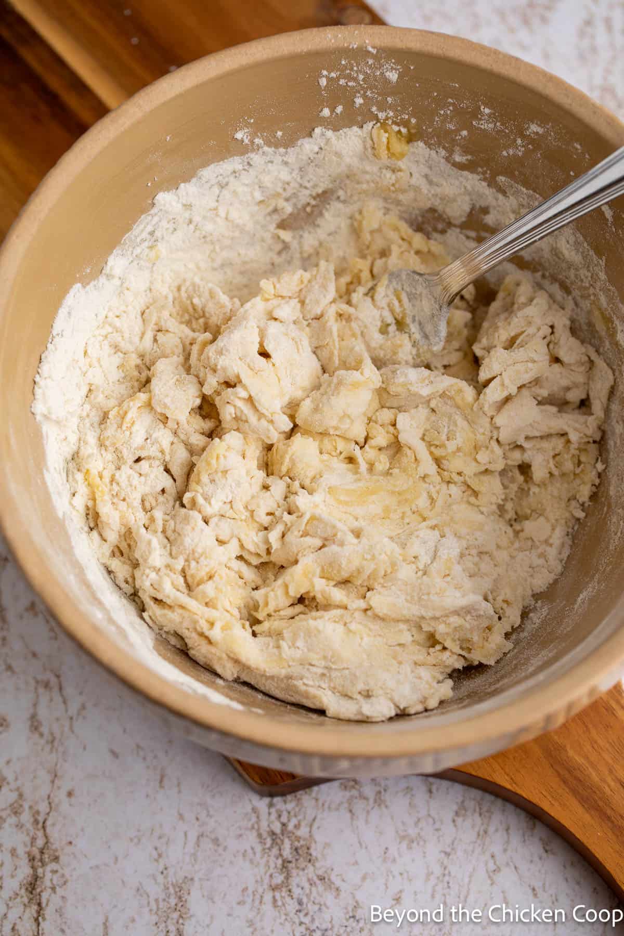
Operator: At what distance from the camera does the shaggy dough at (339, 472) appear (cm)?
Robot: 40.9 cm
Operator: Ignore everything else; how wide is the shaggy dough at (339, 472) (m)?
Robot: 0.180 m
